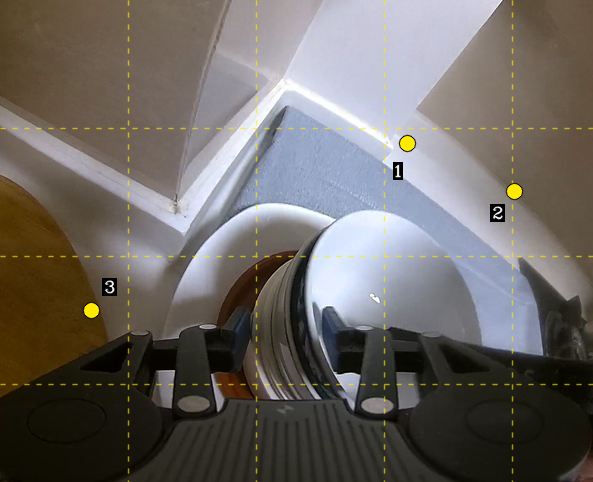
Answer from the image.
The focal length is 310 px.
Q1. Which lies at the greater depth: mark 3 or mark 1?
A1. Mark 1.

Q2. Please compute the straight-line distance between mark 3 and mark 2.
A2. 26.8 in.

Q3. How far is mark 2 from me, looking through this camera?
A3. 20.2 in.

